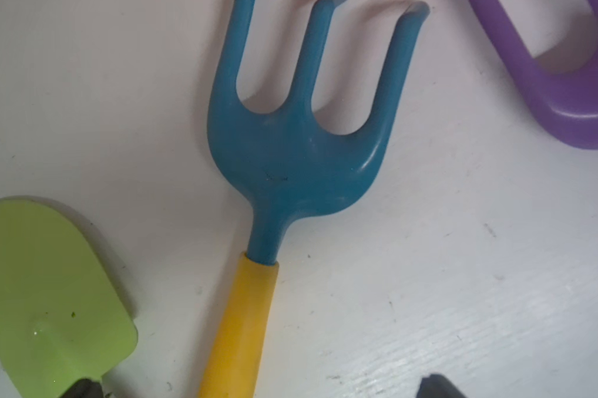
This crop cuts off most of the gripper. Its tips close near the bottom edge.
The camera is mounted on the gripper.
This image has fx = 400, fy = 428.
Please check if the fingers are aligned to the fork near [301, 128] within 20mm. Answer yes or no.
no
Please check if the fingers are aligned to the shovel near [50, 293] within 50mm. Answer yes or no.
no
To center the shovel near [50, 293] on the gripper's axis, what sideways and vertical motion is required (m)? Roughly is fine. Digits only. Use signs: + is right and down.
(-0.10, 0.04)
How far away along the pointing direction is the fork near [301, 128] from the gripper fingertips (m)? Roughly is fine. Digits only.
0.08
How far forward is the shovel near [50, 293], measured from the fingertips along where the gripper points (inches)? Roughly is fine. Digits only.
3
